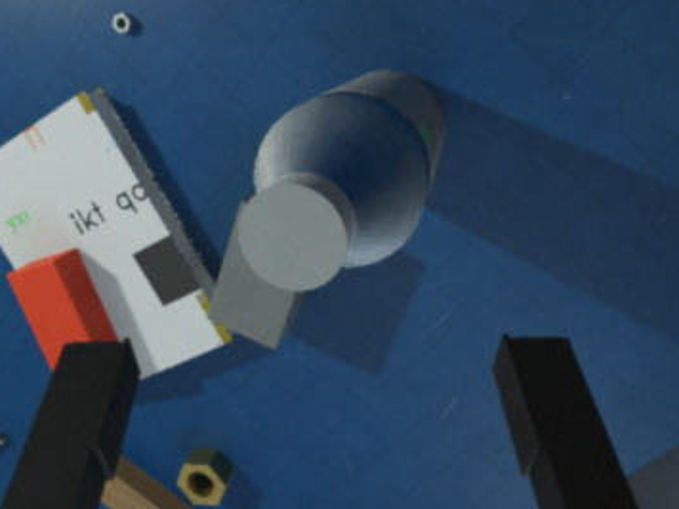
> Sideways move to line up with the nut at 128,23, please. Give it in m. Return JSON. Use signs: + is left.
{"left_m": 0.106}
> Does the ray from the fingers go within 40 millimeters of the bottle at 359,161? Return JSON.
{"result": true}
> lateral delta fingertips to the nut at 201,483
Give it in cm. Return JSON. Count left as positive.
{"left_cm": 8.0}
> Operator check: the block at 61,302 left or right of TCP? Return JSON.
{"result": "left"}
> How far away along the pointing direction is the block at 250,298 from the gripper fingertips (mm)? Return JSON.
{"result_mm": 155}
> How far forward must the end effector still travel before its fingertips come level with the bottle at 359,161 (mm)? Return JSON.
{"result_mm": 78}
